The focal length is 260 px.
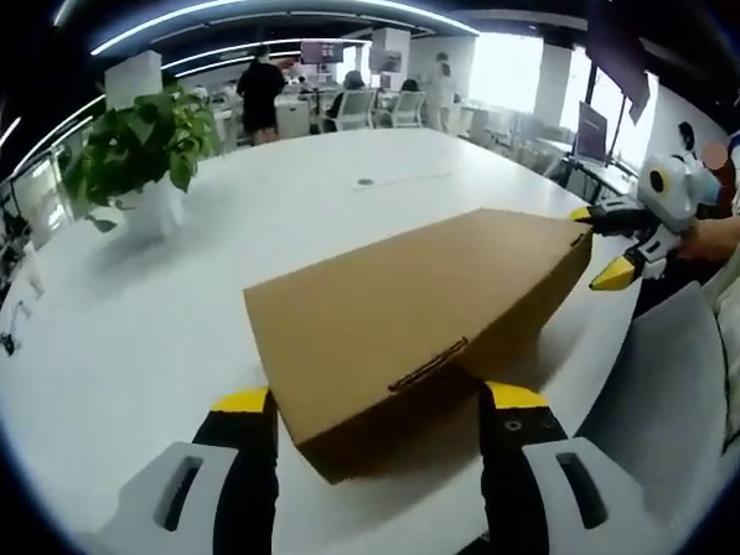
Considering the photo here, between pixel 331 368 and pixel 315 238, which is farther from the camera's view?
pixel 315 238

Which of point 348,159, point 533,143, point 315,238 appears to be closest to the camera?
point 315,238

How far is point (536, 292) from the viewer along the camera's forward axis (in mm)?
127

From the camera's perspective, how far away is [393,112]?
110.17 inches

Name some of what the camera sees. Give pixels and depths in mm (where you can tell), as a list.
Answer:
- potted green plant (141, 145)
- white table (160, 337): 250 mm
- shut brown cardboard shoe box (409, 312)

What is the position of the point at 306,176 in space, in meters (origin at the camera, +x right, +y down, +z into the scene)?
(-0.159, -0.251, 0.607)

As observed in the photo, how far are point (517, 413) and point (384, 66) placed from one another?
409.8 cm

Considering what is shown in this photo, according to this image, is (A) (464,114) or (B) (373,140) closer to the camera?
(B) (373,140)

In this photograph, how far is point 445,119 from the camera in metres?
3.28

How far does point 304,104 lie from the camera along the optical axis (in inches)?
99.49

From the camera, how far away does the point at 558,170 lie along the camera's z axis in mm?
1771

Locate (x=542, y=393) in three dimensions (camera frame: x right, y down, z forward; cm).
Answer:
(18.3, 12.6, 21.7)

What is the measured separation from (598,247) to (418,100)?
10.459ft

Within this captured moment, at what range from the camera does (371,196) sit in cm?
52.4

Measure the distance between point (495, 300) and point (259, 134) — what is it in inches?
113.87

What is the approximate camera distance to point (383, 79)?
3.10 meters

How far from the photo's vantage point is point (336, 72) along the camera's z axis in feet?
8.90

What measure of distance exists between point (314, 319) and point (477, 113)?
5.16m
